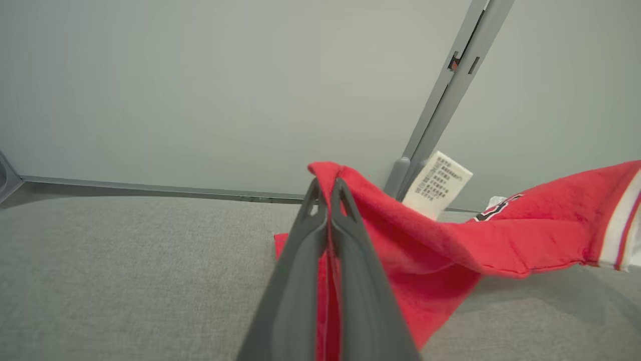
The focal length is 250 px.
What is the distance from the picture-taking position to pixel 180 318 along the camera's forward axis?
0.554 ft

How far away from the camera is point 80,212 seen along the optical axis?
0.754 feet

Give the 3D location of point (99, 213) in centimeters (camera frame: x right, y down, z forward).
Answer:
(-21.8, 4.3, 23.3)

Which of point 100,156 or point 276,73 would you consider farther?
point 100,156

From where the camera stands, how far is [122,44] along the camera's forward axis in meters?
0.435

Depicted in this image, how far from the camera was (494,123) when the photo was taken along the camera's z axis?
1.818 ft

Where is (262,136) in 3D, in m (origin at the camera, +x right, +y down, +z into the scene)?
(-0.134, -0.079, 0.563)

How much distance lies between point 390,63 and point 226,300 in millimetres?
472

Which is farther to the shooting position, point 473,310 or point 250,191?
point 250,191

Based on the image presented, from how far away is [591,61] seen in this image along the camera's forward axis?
0.468 m

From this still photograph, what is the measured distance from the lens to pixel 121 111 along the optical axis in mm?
514

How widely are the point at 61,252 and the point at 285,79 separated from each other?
0.414m

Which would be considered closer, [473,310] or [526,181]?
[473,310]

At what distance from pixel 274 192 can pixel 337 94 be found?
31.7 centimetres

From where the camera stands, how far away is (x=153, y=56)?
45.0 cm

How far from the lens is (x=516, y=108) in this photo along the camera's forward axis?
1.745ft

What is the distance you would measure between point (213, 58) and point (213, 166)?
10.20 inches

